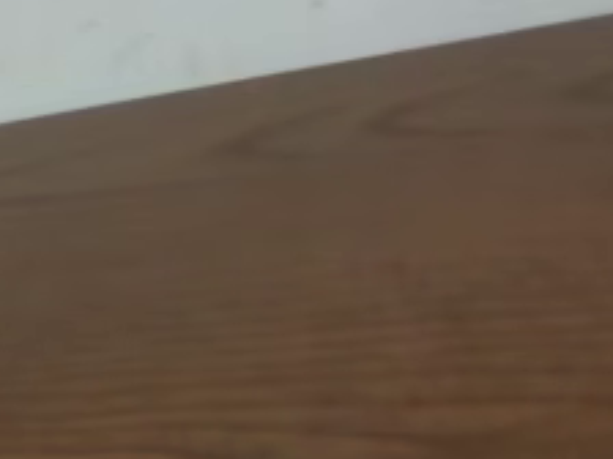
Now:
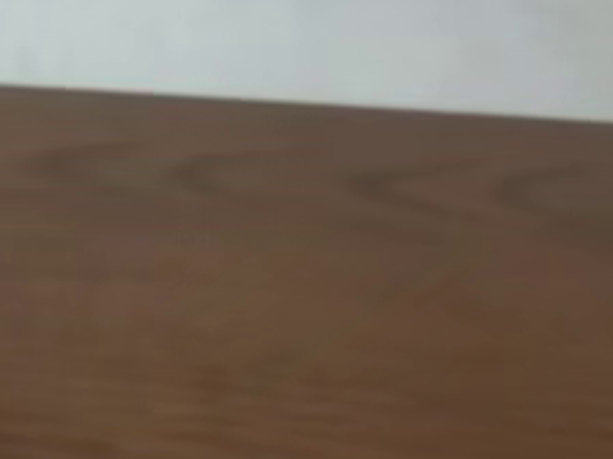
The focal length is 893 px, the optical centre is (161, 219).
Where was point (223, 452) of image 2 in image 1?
[476, 380]
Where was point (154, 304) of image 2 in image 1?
[368, 252]
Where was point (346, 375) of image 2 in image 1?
[605, 280]
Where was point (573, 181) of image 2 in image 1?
out of view
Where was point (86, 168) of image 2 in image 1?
[271, 143]
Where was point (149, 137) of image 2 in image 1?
[331, 103]
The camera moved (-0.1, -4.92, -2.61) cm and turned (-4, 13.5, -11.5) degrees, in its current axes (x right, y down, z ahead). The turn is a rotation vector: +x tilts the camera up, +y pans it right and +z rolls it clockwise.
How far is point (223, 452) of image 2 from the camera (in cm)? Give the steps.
In image 1: (476, 380)
Lens distortion: small
Without the rotation = (476, 380) rotated by (4, -13.5, 11.5) degrees = (223, 346)
Parallax in y = 346 − 452 = -106 px
Pixels from centre = 346 − 219 = 127 px
Depth = (focal length × move down − pixels from centre × move ahead) / parallax = (893 × (-4.92) − 127 × (-2.61)) / (-106) = (-4393.56 − (-331.47)) / (-106) = -4062.09 / (-106) = 38.3 cm
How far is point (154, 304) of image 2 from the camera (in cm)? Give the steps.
In image 1: (368, 252)
Lens distortion: small
Without the rotation = (368, 252) rotated by (4, -13.5, 11.5) degrees = (151, 208)
Parallax in y = 208 − 304 = -96 px
Pixels from centre = 208 − 219 = -11 px
Depth = (focal length × move down − pixels from centre × move ahead) / parallax = (893 × (-4.92) − (-11) × (-2.61)) / (-96) = (-4393.56 − 28.71) / (-96) = -4422.27 / (-96) = 46.1 cm
